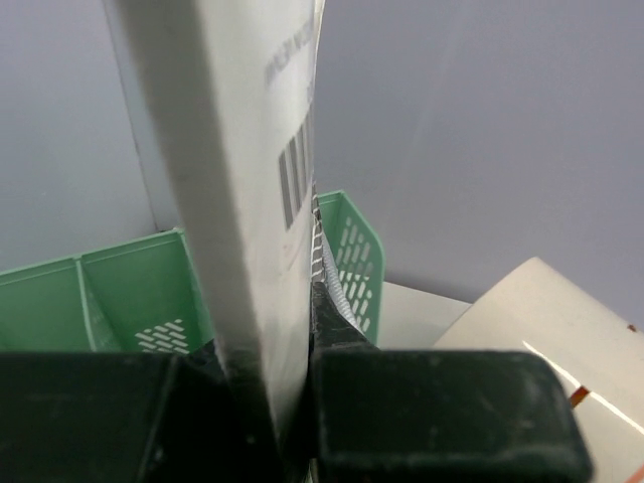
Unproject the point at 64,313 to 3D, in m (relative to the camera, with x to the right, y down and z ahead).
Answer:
(-0.213, 0.058, 0.333)

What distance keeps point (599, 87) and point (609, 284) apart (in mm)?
325

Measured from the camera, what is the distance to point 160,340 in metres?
0.44

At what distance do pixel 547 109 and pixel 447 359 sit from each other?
0.49 meters

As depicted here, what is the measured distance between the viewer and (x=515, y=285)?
376 millimetres

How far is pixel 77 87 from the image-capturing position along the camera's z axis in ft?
1.40

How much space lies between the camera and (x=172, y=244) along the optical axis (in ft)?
1.11

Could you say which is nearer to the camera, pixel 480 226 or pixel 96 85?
pixel 96 85

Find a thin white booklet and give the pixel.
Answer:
(243, 151)

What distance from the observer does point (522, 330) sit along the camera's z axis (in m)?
0.35

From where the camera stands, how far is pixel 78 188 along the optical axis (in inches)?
18.60

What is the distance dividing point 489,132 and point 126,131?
0.47 meters

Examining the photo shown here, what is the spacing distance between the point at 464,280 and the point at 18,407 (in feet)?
2.21

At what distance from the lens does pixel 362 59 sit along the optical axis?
0.43 metres

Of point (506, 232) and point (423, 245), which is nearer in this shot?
point (506, 232)

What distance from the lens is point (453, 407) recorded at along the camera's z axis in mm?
31

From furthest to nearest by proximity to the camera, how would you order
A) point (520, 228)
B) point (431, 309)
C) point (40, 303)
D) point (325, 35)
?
point (431, 309), point (520, 228), point (325, 35), point (40, 303)

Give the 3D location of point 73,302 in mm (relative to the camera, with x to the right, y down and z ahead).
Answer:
(-203, 48, 330)
